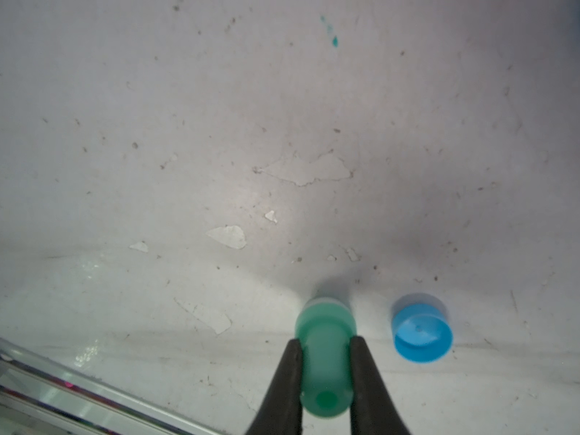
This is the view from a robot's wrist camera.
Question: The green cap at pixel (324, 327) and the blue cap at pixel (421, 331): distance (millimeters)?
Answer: Roughly 52 mm.

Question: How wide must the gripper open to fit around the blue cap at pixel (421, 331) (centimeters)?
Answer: Roughly 2.6 cm.

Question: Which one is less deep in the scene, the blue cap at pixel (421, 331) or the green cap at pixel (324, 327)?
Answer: The green cap.

